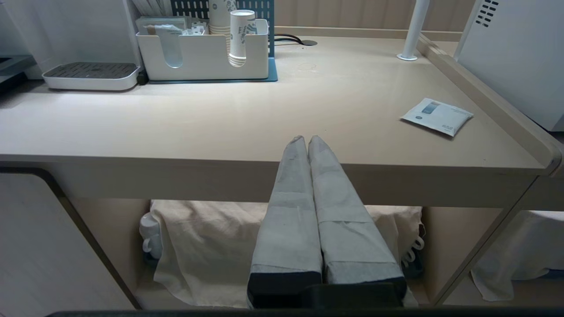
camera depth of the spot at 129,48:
65.7 centimetres.
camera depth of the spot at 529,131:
48.3 centimetres.
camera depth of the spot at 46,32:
63.2 centimetres.
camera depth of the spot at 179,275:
79.7 centimetres.
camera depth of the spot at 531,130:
48.3 centimetres.
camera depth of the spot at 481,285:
81.0 centimetres.
